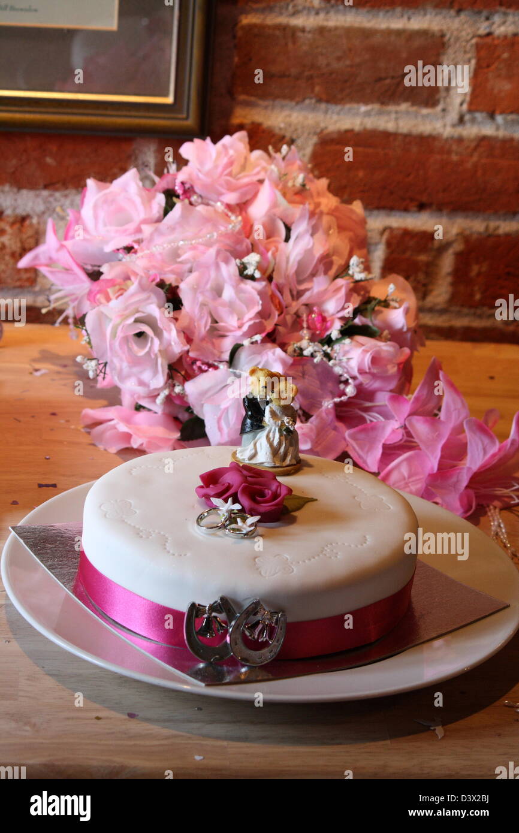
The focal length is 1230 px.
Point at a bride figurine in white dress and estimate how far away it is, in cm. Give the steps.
Location: (275, 435)
Endpoints: (262, 465), (296, 386)
Span in pixels = √((296 − 262)² + (465 − 386)²) = 86 px
Real span ≈ 5.7 cm
Depth = focal length × real span / span in pixels = 1230 × 5.7 / 86 = 81.5 cm
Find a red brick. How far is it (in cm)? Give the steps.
Location: (334, 62)
Endpoints: (237, 61), (437, 62)
Span in pixels = √((437 − 237)² + (62 − 61)²) = 200 px
Real span ≈ 21.6 cm
Depth = focal length × real span / span in pixels = 1230 × 21.6 / 200 = 132.8 cm
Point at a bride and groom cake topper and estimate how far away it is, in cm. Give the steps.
Location: (269, 423)
Endpoints: (266, 368), (271, 468)
Span in pixels = √((271 − 266)² + (468 − 368)²) = 100 px
Real span ≈ 6.7 cm
Depth = focal length × real span / span in pixels = 1230 × 6.7 / 100 = 82.4 cm
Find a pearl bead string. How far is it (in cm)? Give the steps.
Location: (191, 240)
Endpoints: (123, 262), (237, 214)
Span in pixels = √((237 − 123)² + (262 − 214)²) = 124 px
Real span ≈ 10.2 cm
Depth = focal length × real span / span in pixels = 1230 × 10.2 / 124 = 101.2 cm
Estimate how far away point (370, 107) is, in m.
1.348
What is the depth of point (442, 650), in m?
0.723
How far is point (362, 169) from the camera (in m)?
1.369
